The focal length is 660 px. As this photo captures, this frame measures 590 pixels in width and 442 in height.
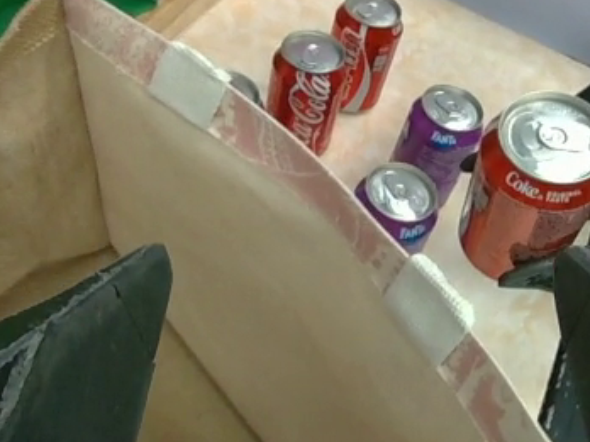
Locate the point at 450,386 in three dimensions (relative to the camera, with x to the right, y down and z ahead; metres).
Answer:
(0.064, 0.068, 0.271)

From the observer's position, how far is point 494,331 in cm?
55.3

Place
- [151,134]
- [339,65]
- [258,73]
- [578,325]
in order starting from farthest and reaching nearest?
[258,73]
[339,65]
[151,134]
[578,325]

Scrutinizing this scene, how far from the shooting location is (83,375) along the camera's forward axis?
0.11 m

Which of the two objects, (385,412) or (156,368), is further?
(156,368)

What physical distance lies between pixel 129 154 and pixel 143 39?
8.8 centimetres

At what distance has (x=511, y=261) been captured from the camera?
35.3 cm

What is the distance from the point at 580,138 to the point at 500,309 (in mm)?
293

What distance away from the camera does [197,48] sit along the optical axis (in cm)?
69.4

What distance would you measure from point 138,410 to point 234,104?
0.20 meters

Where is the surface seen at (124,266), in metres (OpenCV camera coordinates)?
(-0.033, 0.009, 0.133)

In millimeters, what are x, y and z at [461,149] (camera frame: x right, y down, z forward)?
(138, -59, 535)

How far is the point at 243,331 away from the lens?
41.8cm

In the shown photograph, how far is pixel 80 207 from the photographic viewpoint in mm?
459

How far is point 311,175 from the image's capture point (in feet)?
0.98

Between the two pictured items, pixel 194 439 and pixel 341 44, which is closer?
pixel 194 439

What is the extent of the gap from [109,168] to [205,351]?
0.468 feet

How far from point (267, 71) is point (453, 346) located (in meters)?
0.48

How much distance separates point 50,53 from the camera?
34.8cm

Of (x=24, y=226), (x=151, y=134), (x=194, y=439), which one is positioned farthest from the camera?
(x=194, y=439)

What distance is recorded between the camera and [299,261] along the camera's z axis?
13.22 inches

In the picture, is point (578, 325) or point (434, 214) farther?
point (434, 214)

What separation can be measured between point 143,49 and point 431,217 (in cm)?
24.0
